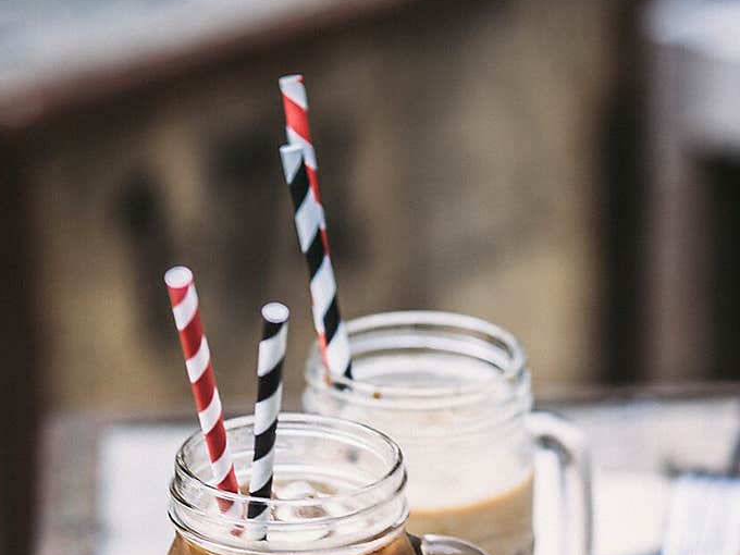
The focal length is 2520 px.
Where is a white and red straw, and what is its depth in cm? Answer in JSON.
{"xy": [311, 230], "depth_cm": 77.9}
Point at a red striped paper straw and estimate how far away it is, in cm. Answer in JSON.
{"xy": [200, 373], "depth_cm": 74.5}
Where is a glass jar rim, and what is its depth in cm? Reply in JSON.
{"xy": [293, 516], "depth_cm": 76.8}
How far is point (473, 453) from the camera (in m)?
0.829
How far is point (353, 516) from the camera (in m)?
0.746
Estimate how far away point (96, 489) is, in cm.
113.8
